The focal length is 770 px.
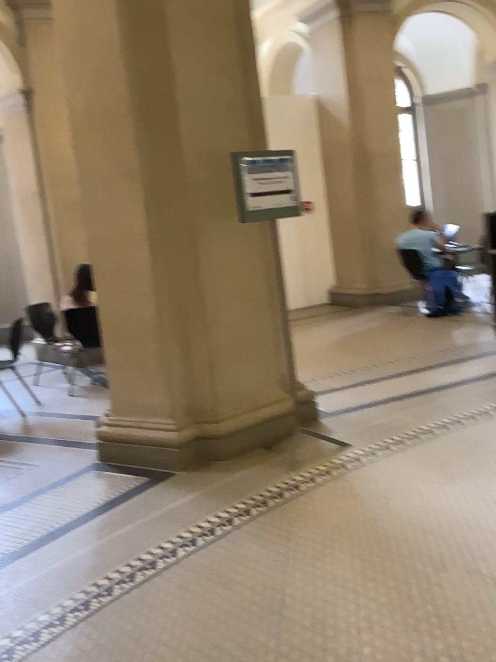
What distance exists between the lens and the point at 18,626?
2969mm

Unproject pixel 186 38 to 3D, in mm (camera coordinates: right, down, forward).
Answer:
(-367, -1755, 4507)

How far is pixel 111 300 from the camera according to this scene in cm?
472

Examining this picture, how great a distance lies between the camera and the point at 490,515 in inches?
137

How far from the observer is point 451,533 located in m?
3.33

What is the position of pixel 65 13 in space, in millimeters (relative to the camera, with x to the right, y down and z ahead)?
(-1119, -1937, 4552)

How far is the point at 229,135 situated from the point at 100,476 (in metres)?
2.21

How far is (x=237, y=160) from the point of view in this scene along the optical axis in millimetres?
4319

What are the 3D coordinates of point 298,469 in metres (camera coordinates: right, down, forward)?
(0.28, 0.77, 4.36)

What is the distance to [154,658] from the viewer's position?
2.65 m

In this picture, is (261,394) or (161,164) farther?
(261,394)

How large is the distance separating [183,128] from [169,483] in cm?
208

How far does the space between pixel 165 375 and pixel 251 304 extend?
72cm

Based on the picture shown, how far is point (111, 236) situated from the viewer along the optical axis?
15.2 feet

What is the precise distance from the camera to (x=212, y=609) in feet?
9.61

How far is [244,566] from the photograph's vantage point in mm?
3251

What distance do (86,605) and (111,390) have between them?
192cm

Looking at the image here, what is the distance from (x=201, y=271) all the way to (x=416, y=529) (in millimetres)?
2009

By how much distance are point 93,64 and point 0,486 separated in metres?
2.60
